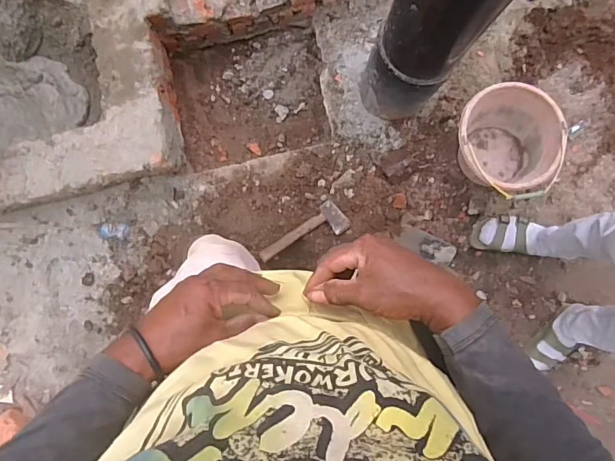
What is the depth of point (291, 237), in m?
1.260
